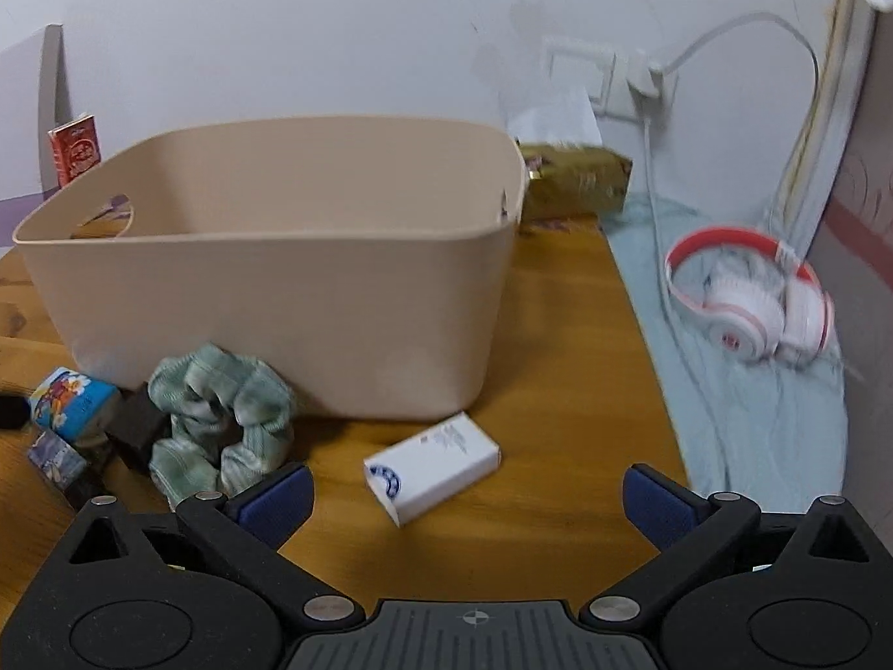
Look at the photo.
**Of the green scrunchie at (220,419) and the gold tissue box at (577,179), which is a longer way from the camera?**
I think the gold tissue box.

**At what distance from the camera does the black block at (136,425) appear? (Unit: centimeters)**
The black block at (136,425) sits about 19.5 centimeters away.

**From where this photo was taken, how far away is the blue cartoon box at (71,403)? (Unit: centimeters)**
The camera is 20.8 centimeters from the blue cartoon box at (71,403).

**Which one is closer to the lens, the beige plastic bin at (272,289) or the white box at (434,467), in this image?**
The closer one is the beige plastic bin.

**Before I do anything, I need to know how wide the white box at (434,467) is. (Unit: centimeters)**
Roughly 3.5 centimeters.

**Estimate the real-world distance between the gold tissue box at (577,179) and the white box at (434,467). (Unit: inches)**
It comes to 13.2 inches.

